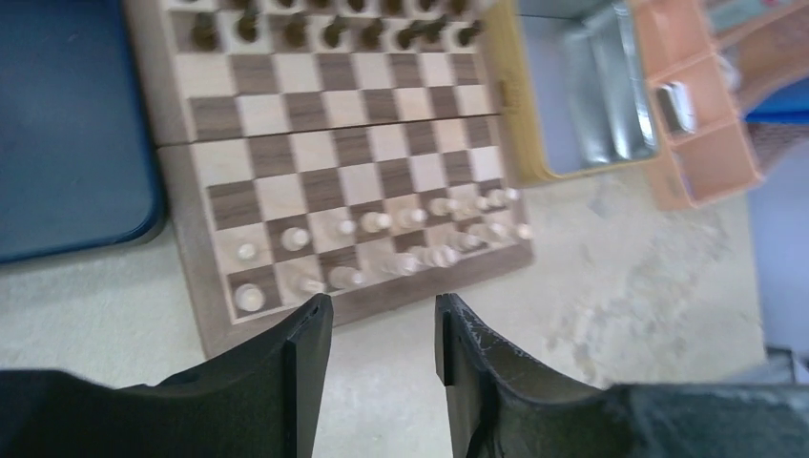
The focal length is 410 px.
### Is 0.3 meters more than the distance from the fingertips to the dark blue tray at pixel [79, 185]? Write 1 for yes and 0 for no.
1

### Current distance from fingertips to the board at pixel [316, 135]? Answer in a sentence.
I'd put it at 0.191 meters.

